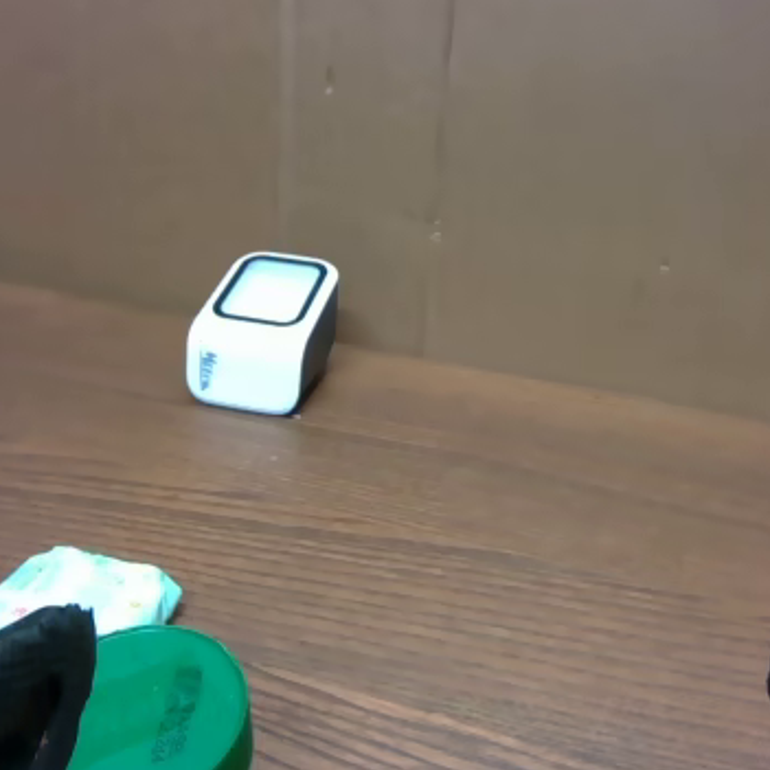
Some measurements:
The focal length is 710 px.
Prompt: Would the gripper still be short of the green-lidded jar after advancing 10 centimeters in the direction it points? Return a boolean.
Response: false

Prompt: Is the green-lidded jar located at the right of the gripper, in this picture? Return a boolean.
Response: false

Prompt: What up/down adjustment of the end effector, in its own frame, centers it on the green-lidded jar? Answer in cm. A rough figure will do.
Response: down 10 centimeters

